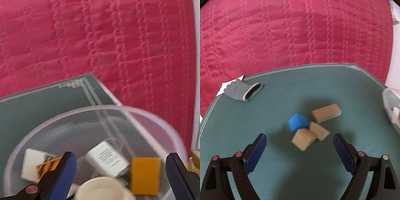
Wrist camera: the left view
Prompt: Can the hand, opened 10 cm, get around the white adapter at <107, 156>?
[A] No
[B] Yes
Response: B

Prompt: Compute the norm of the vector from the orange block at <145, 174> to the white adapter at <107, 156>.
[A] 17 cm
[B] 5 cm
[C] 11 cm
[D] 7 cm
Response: B

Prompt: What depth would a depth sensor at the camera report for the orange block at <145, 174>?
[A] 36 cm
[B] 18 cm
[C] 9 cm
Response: B

